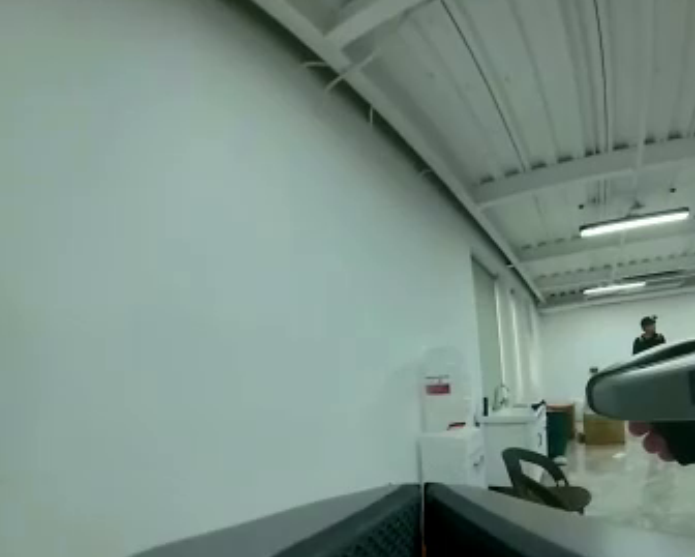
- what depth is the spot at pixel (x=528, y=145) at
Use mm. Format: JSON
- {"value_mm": 2414}
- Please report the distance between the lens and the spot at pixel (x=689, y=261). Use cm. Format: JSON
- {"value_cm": 352.2}
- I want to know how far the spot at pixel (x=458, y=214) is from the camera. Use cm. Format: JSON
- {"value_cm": 321.9}
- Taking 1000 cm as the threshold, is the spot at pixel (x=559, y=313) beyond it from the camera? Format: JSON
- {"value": false}
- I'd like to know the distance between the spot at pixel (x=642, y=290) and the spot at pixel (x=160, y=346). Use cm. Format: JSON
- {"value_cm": 682.3}
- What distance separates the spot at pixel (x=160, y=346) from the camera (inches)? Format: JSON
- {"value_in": 35.6}
